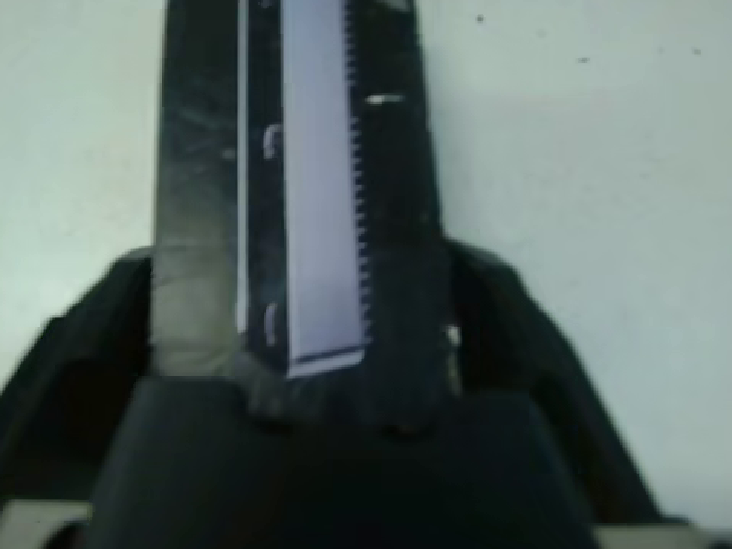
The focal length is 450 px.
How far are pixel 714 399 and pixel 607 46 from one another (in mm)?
95

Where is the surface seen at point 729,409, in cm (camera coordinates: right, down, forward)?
(8.4, 3.1, 11.3)

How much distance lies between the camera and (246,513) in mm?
43

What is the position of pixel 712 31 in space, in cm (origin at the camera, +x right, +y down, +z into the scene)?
(9.8, -6.9, 14.3)

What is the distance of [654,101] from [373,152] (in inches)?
3.54

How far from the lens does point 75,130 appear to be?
0.102 meters

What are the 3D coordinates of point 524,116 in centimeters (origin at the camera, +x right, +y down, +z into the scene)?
(4.0, -4.0, 12.5)

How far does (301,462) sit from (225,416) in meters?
0.011

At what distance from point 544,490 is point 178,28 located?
99mm

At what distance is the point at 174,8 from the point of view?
0.293ft

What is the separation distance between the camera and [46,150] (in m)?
0.100

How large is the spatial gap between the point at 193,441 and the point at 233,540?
0.012 meters

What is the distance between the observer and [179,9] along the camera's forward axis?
9.0cm

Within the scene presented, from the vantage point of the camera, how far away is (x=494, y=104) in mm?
124

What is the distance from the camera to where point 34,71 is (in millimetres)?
104

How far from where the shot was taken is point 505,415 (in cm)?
5.8

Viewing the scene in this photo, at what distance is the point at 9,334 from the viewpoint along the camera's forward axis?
8.8 centimetres
